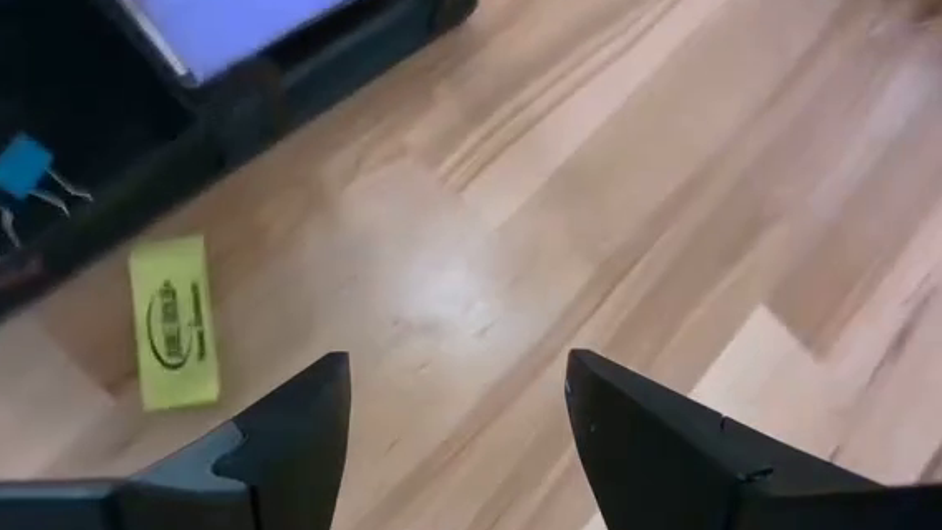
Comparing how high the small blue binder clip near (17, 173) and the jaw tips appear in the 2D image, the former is higher.
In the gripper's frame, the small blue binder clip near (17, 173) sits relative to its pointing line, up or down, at 0.03 metres up.
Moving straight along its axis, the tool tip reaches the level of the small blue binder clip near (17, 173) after 0.06 metres.
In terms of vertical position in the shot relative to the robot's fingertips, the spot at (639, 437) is further down.
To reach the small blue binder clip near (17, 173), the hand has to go left.
